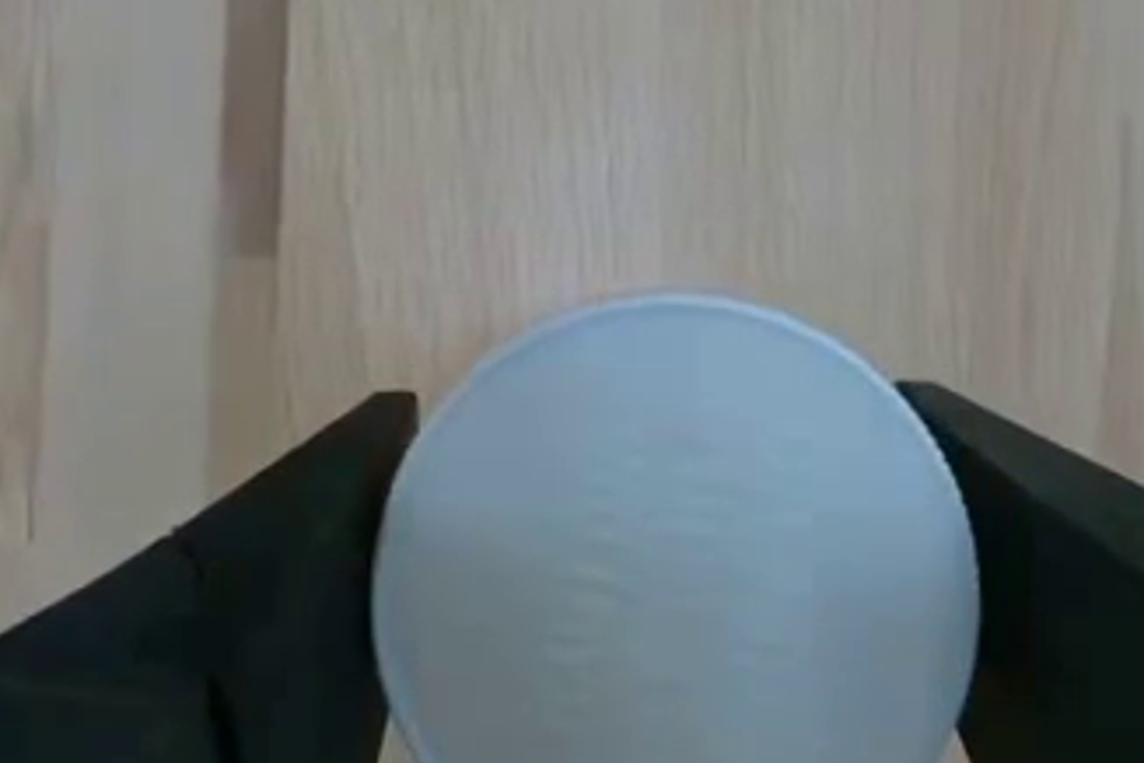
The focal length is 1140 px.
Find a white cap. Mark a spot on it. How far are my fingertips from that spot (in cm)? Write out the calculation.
Where the fingertips would meet: pixel (652, 439), depth ≈ 10.9 cm
White cap: pixel (676, 551), depth ≈ 8.1 cm
Forward = object depth − fingertip depth = 8.1 − 10.9 = -2.8 cm
Right of the fingertips ≈ -0.1 cm
Down from the fingertips ≈ 0.3 cm
Straight-line distance = √(forward² + right² + down²) = √((-2.8)² + (-0.1)² + 0.3²) = 2.8 cm
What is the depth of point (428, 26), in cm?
18.6
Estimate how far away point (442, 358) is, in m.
0.18
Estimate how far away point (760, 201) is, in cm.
19.3
